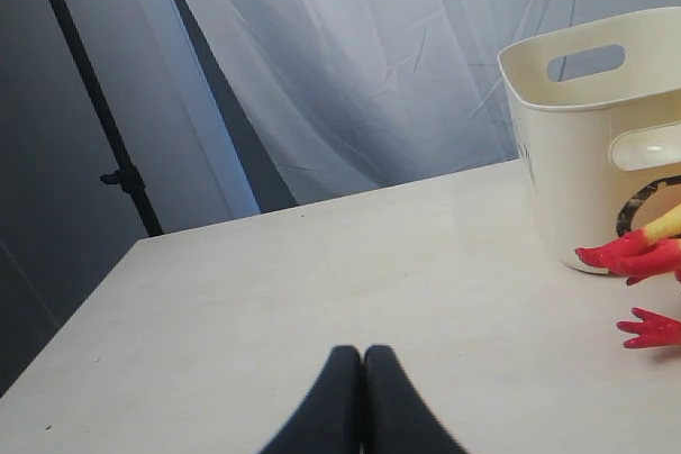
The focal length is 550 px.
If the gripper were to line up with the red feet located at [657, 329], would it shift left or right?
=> Right
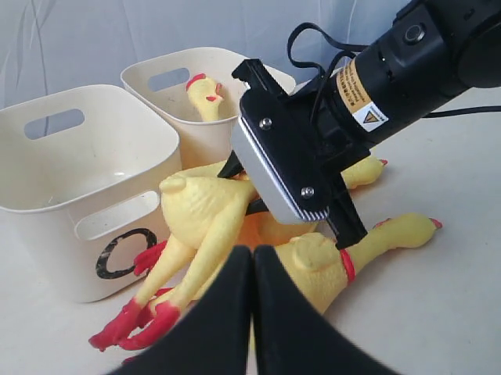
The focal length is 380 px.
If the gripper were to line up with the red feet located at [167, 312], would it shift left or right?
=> Left
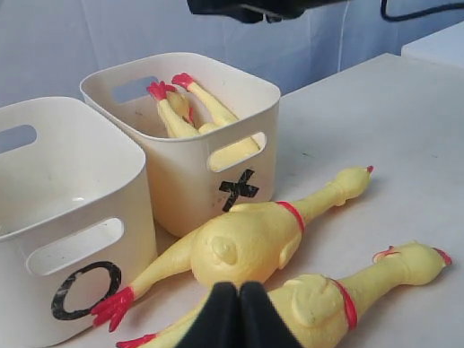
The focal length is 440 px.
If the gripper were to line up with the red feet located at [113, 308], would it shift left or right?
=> Left
